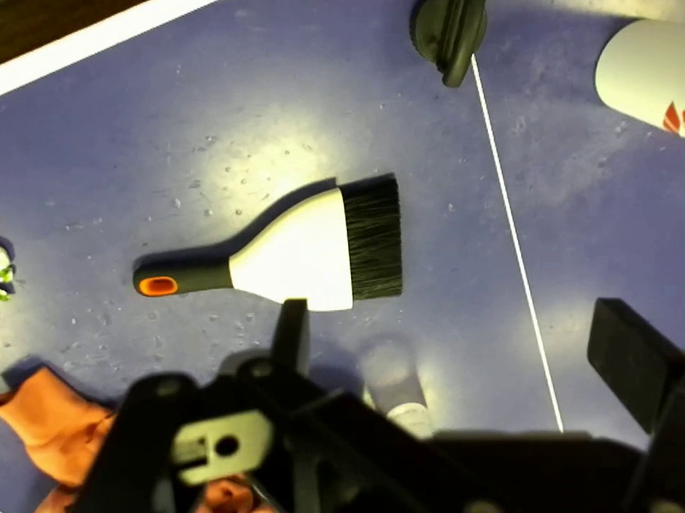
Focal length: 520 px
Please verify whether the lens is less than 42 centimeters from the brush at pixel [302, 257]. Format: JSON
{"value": false}

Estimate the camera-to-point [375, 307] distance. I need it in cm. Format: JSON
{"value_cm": 65.0}

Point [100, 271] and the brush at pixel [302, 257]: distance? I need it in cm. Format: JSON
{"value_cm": 21.3}

